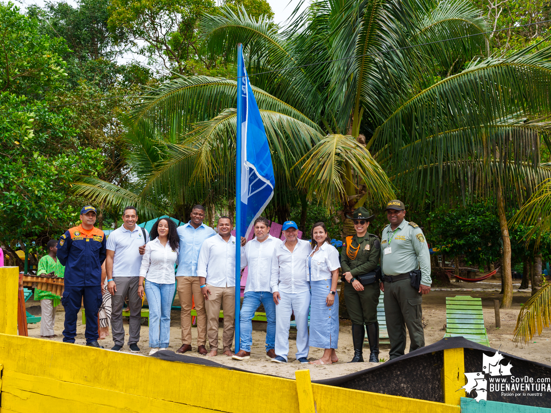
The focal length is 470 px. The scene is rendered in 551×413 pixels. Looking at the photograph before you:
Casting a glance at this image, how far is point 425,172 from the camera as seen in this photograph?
26.5ft

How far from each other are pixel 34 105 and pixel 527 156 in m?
9.09

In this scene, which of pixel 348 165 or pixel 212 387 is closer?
pixel 212 387

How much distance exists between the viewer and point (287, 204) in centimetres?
1090

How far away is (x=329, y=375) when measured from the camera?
488 centimetres

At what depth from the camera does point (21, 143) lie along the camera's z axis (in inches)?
339

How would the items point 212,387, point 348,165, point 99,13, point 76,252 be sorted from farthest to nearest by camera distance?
point 99,13 > point 348,165 > point 76,252 > point 212,387

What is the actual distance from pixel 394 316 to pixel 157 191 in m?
5.98

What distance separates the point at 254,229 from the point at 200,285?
99 centimetres

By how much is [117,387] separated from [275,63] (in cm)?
725

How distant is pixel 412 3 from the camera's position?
6.80 metres

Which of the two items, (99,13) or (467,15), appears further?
(99,13)

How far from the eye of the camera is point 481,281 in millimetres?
23878

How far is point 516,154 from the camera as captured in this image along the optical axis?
6.99m

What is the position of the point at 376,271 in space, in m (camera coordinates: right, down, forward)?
(1.22, 0.79, 5.70)

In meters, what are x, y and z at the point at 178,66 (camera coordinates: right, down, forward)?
(-3.88, -5.58, 18.61)

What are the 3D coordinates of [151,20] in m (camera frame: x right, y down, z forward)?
(-5.01, -7.53, 18.82)

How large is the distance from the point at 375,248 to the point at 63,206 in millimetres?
7673

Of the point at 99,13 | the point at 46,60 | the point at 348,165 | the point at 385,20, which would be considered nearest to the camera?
the point at 385,20

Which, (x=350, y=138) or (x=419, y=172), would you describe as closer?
(x=350, y=138)

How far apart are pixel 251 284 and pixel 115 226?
455 inches

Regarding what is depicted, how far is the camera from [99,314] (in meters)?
7.13

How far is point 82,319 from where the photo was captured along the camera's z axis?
8.10 metres
